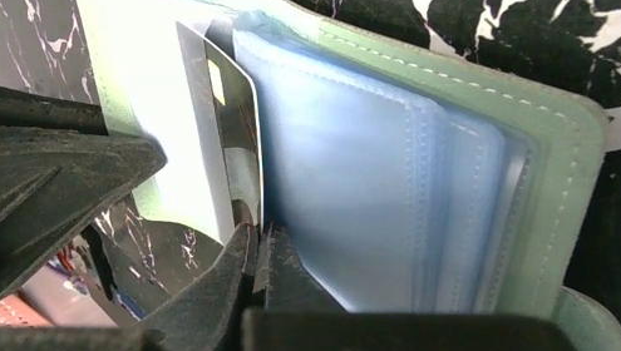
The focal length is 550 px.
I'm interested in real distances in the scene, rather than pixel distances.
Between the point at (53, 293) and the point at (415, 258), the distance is 568 mm.
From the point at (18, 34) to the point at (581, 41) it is 266 mm.
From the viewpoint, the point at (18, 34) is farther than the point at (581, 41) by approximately 179 mm.
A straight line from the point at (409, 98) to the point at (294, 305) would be 42 mm long.
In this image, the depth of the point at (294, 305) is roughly 87 mm.
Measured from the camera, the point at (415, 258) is 115 mm away.
